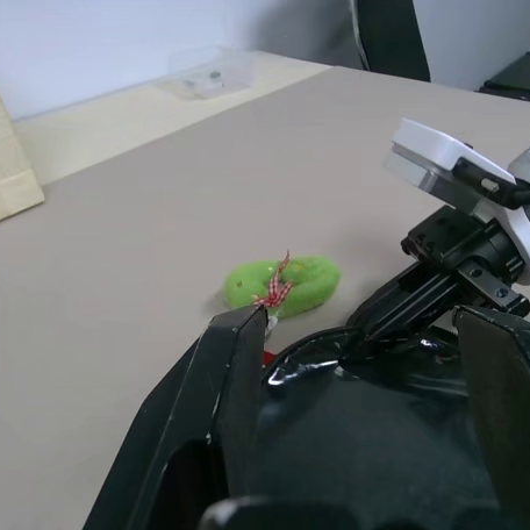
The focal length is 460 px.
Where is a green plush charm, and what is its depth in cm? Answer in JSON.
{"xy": [294, 285], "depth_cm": 30.8}
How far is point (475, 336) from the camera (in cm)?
9.7
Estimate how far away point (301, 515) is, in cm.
5.3
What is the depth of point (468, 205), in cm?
24.4
